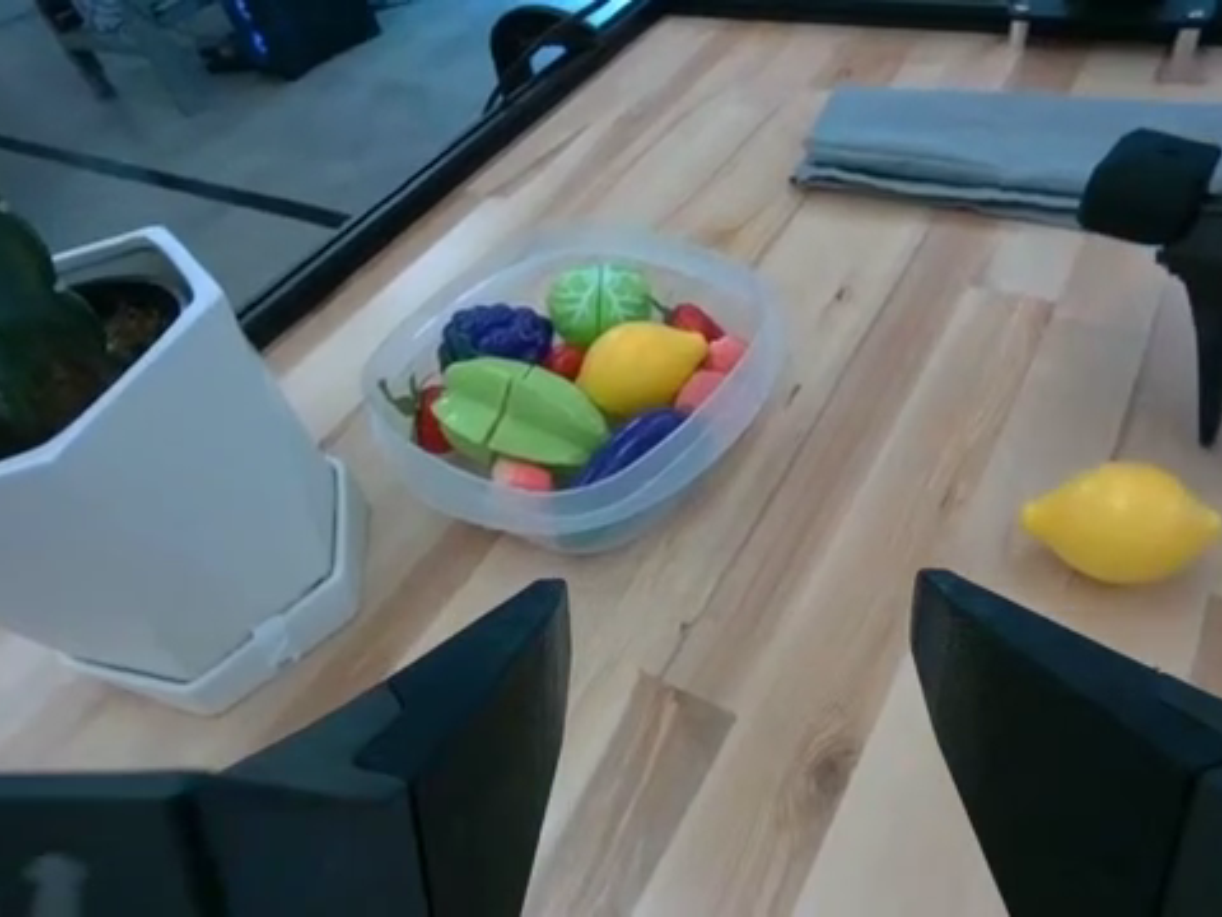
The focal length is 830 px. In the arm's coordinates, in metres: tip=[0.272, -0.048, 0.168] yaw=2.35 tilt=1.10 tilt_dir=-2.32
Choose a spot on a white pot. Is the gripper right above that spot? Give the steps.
White pot: at (151, 543)
Spot straight below the gripper: below the image
Error right in the image ≈ -0.188 m
Error up in the image ≈ 0.103 m
Image right, in the arm's axes = (cos(yaw), sin(yaw)) = (cos(2.35), sin(2.35)) = (-0.703, 0.711)
Image up, in the arm's axes = (-sin(yaw), cos(yaw)) = (-0.711, -0.703)
Move = error right · image right + error up · image up = -0.188 · (-0.703, 0.711) + 0.103 · (-0.711, -0.703) = (0.059, -0.206) m
Target = tip + move = (0.272, -0.048) + (0.059, -0.206) = (0.331, -0.254) m
Distance to move = √(0.059² + (-0.206)²) = 0.214 m
Lined up (within 0.02 m)? 0.214 ≥ 0.02, so no
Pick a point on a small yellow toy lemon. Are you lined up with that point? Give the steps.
Small yellow toy lemon: at (1123, 523)
Spot straight below the gripper: below the image
Error right in the image ≈ 0.136 m
Error up in the image ≈ 0.118 m
Image right, in the arm's axes = (cos(yaw), sin(yaw)) = (cos(2.35), sin(2.35)) = (-0.703, 0.711)
Image up, in the arm's axes = (-sin(yaw), cos(yaw)) = (-0.711, -0.703)
Move = error right · image right + error up · image up = 0.136 · (-0.703, 0.711) + 0.118 · (-0.711, -0.703) = (-0.180, 0.014) m
Target = tip + move = (0.272, -0.048) + (-0.180, 0.014) = (0.092, -0.034) m
Distance to move = √((-0.180)² + 0.014²) = 0.181 m
Lined up (within 0.02 m)? 0.181 ≥ 0.02, so no
